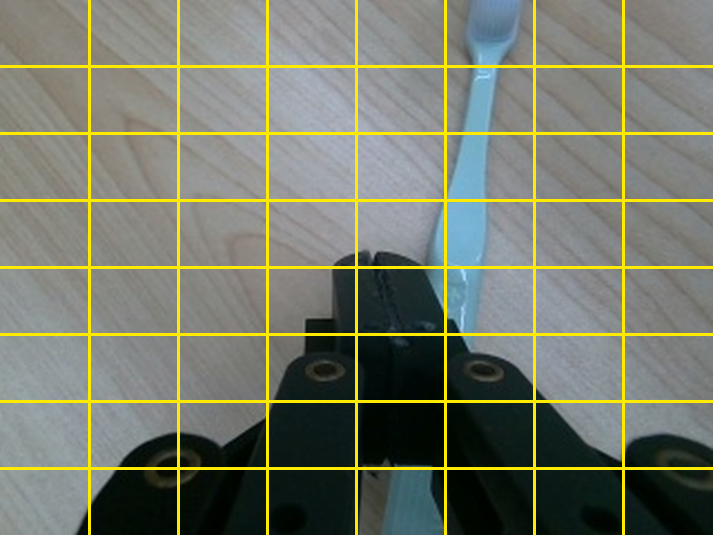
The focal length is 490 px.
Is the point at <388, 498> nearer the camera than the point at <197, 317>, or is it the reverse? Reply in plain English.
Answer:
The point at <388, 498> sits closer.
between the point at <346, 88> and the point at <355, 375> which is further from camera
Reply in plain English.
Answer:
The point at <346, 88>.
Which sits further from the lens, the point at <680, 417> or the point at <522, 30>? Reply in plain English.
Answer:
The point at <522, 30> is the more distant one.
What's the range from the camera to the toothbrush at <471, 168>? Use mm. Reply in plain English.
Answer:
Somewhere near 119 millimeters.
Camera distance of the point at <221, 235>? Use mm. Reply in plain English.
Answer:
Roughly 120 millimeters.
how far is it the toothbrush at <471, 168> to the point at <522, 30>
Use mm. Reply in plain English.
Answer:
Approximately 41 millimeters.
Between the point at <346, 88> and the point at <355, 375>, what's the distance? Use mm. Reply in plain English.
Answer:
84 millimeters
